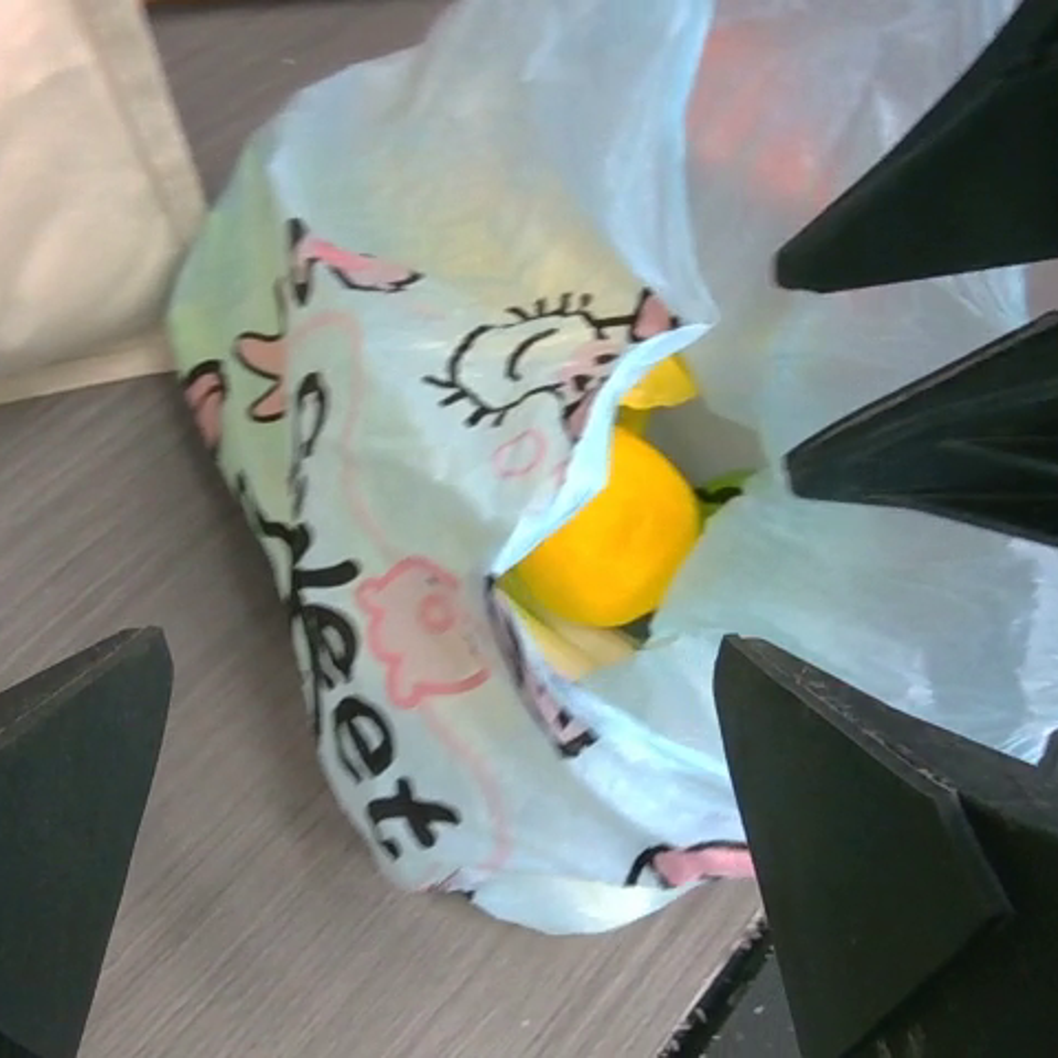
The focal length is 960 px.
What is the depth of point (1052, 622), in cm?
25.7
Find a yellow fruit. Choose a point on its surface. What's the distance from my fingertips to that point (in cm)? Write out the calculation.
Where the fingertips would meet: at (435, 649), depth ~ 14.9 cm
Yellow fruit: at (596, 574), depth ~ 34.2 cm
Ahead = object depth - fingertip depth = 34.2 - 14.9 = 19.3 cm
Right of the fingertips ~ 5.3 cm
Down from the fingertips ~ -0.3 cm
Straight-line distance = sqrt(ahead**2 + right**2 + down**2) = sqrt(19.3**2 + 5.3**2 + (-0.3)**2) = 20.0 cm
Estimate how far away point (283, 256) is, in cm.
27.9
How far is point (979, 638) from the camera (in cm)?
26.3
